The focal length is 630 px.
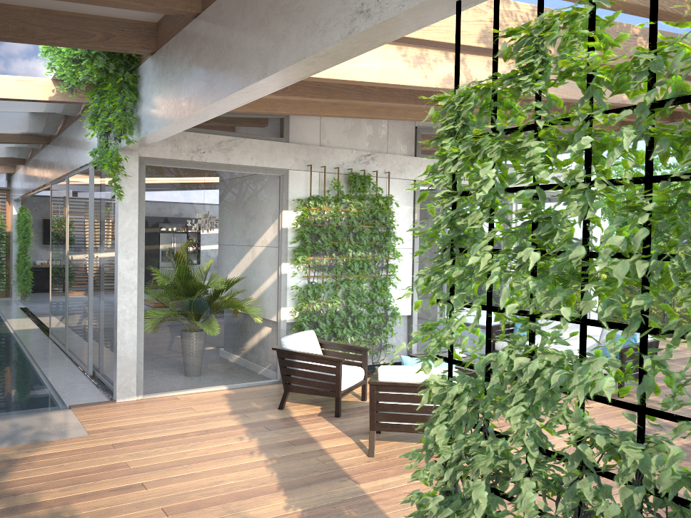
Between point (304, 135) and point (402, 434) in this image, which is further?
point (304, 135)

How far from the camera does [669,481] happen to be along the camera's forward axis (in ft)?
5.47

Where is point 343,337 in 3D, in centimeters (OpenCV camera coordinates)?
(-2, 101, 820)

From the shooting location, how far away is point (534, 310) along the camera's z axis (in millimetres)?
2071

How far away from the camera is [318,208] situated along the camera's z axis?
26.0 ft

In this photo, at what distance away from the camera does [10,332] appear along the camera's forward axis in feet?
39.6

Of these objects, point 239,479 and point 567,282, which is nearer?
point 567,282

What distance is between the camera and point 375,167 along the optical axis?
27.9 feet

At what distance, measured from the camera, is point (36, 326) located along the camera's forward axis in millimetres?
12553

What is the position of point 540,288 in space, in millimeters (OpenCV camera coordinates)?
(606, 92, 1966)

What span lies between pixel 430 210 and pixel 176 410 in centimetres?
486

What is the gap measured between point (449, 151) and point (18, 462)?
4.43 m

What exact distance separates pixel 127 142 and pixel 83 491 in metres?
3.14

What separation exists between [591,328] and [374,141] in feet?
12.5

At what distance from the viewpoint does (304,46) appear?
10.6ft

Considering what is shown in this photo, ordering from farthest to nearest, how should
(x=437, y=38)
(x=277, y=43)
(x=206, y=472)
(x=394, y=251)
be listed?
(x=394, y=251)
(x=206, y=472)
(x=437, y=38)
(x=277, y=43)

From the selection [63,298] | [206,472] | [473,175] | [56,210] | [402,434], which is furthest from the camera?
[56,210]

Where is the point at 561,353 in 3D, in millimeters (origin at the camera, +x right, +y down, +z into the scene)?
(686, 300, 2006)

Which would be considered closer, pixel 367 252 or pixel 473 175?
pixel 473 175

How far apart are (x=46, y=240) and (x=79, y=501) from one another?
57.6 ft

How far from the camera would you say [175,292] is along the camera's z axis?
7.18m

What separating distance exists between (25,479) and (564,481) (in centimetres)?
414

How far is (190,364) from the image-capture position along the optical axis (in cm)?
730
